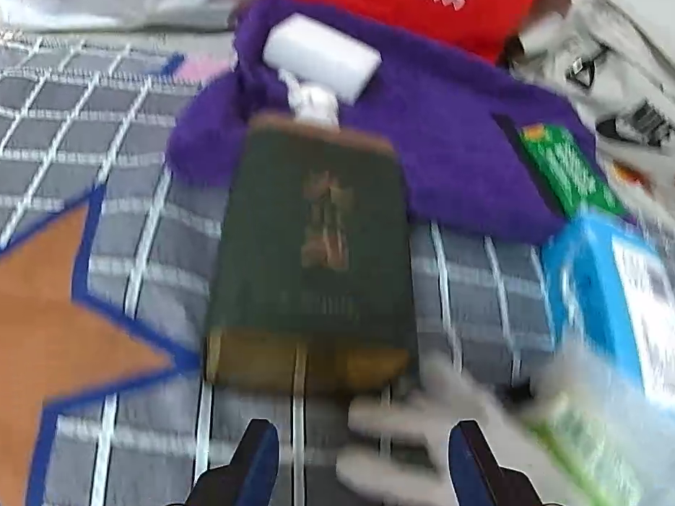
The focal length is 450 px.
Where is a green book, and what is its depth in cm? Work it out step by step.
Location: (312, 258)
Edges: (218, 248), (410, 270)
Size in pixels = sqrt((410 - 218)^2 + (270 - 248)^2) = 193 px
Physical size: about 7.6 cm
Distance from the camera = focal length * physical size / size in pixels = 450 * 7.6 / 193 = 17.7 cm
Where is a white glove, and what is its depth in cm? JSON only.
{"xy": [406, 431], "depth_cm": 18.8}
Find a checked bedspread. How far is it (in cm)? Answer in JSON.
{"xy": [9, 105], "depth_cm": 20.7}
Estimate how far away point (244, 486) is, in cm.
8.5
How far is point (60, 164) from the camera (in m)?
0.207
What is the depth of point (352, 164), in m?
0.196
